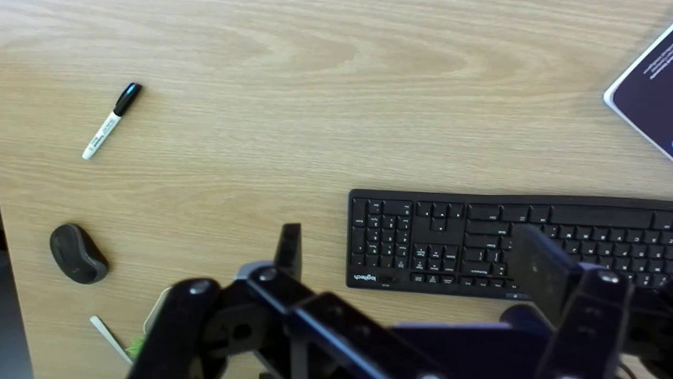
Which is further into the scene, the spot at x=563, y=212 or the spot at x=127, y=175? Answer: The spot at x=127, y=175
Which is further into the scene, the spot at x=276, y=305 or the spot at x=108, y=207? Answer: The spot at x=108, y=207
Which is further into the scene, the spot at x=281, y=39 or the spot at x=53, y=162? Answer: The spot at x=53, y=162
